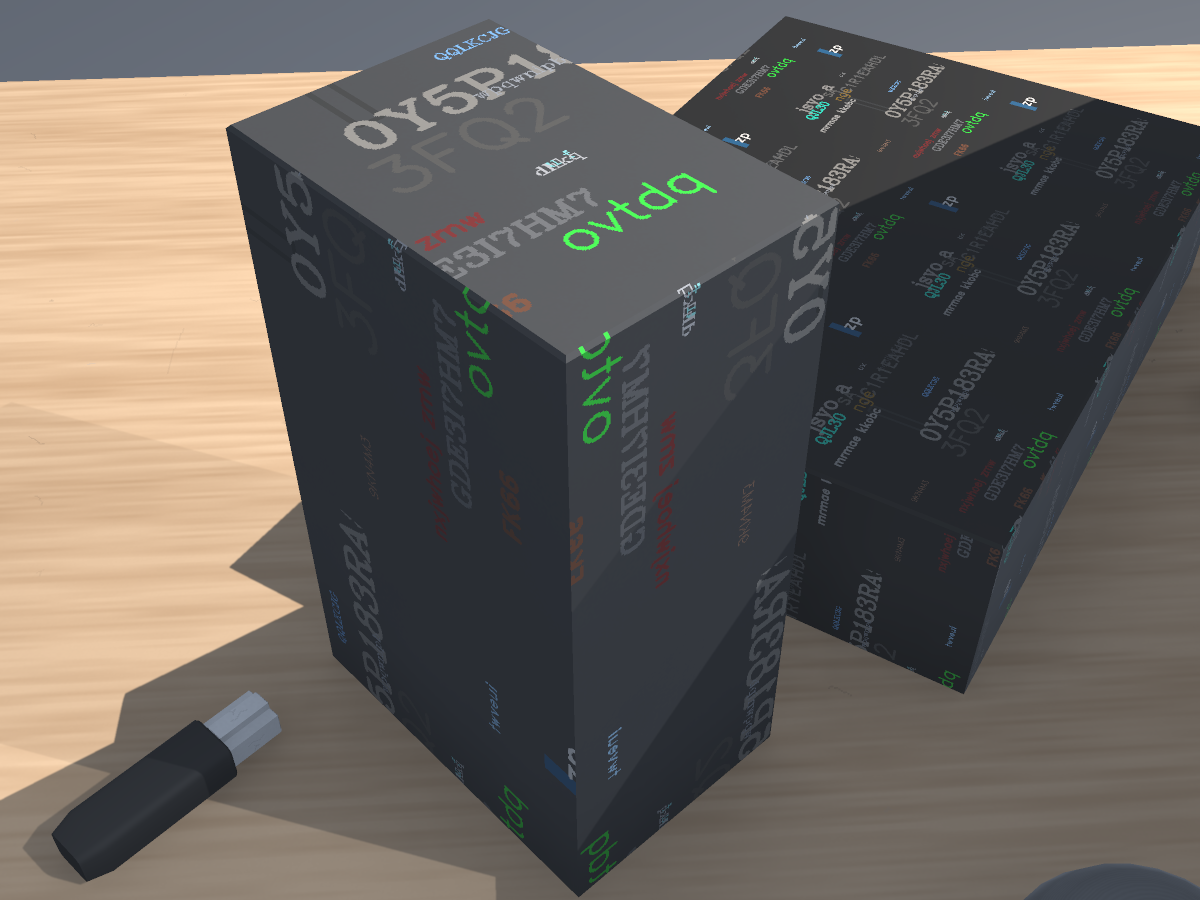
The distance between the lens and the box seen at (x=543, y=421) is 23.6 cm.
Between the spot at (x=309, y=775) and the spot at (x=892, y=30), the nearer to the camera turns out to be the spot at (x=309, y=775).
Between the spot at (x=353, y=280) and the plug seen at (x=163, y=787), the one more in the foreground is the spot at (x=353, y=280).
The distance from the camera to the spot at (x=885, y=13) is 226.9 cm.
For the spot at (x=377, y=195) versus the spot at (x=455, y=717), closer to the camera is the spot at (x=377, y=195).
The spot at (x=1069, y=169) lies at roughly 45.6 cm from the camera.
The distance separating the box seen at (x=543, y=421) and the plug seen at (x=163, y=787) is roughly 16.3 cm.
